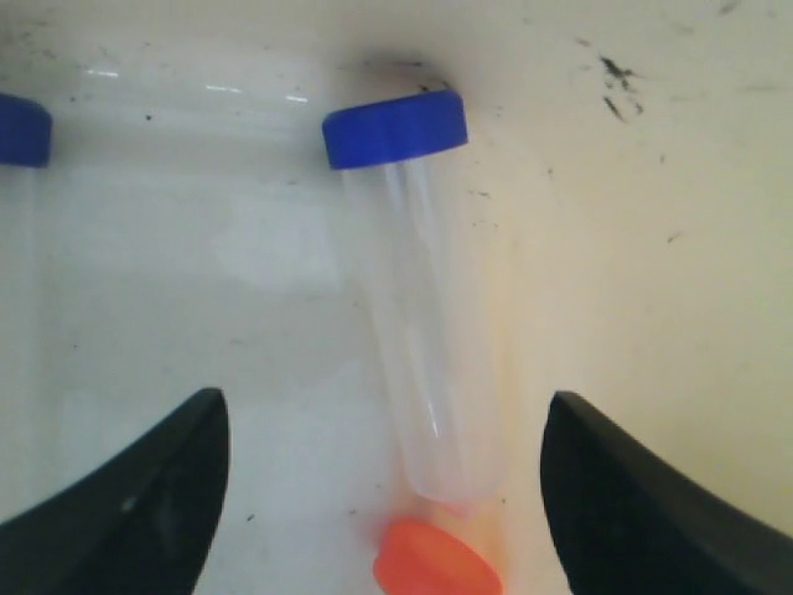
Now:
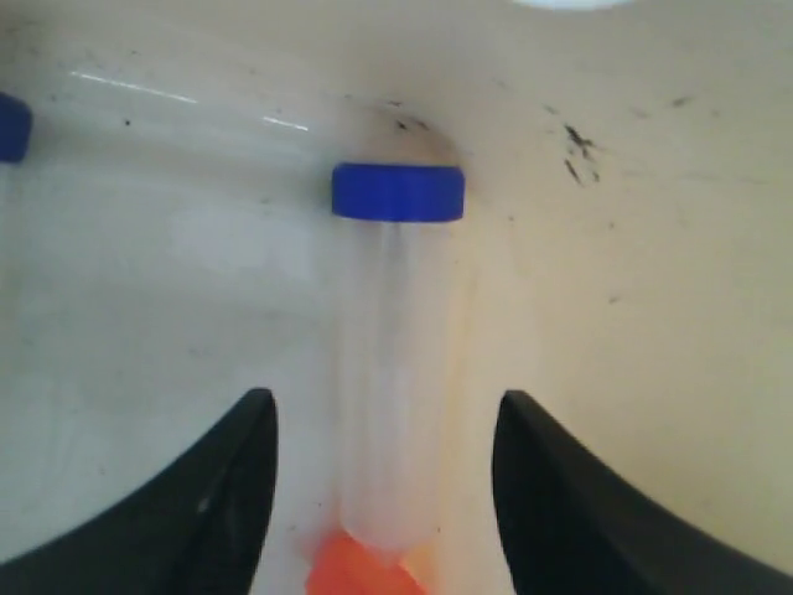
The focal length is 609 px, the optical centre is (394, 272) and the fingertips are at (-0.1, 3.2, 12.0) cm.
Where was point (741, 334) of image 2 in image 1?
out of view
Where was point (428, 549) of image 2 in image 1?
[495, 520]
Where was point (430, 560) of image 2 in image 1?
[498, 531]
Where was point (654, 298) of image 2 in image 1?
[718, 230]
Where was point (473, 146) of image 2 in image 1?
[502, 98]
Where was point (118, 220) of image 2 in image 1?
[146, 216]
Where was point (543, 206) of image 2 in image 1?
[584, 151]
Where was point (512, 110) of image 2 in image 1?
[540, 50]
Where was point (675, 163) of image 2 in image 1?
[729, 78]
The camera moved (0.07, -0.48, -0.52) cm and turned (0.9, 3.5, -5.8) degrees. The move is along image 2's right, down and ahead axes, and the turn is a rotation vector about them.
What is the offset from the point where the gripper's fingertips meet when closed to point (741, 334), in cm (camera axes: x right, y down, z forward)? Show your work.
Same point in image 1: out of view, so can't triangulate
Depth ~ 10.1 cm
Right of the camera = (x - centre x) * depth / focal length = (741 - 394) * 10.1 / 609 = 5.8 cm
Down from the camera = (y - centre y) * depth / focal length = (334 - 272) * 10.1 / 609 = 1.0 cm
From the fingertips = (right, down, depth) - fingertips = (5.8, 1.0, 10.1) - (-0.1, 3.2, 12.0) = (5.9, -2.2, -1.9) cm
Would closing now pinch that exact spot? no
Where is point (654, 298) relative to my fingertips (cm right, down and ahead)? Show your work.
Same point in image 1: (718, 230)
Lens distortion: small
Corrected for the turn = (718, 230) rotated by (-0.9, -3.5, 5.8) degrees = (674, 271)
Shift in y = 271 - 298 = -27 px
Pixels from centre = 271 - 272 = -1 px
Depth = (focal length * move down - pixels from centre * move ahead) / shift = (609 * (-0.48) - (-1) * (-0.52)) / (-27) = (-292.32 - 0.52) / (-27) = -292.84 / (-27) = 10.8 cm
Right of the camera = (x - centre x) * depth / focal length = (654 - 394) * 10.8 / 609 = 4.6 cm
Down from the camera = (y - centre y) * depth / focal length = (298 - 272) * 10.8 / 609 = 0.5 cm
From the fingertips = (right, down, depth) - fingertips = (4.6, 0.5, 10.8) - (-0.1, 3.2, 12.0) = (4.7, -2.7, -1.2) cm
Would closing now pinch that exact spot? no
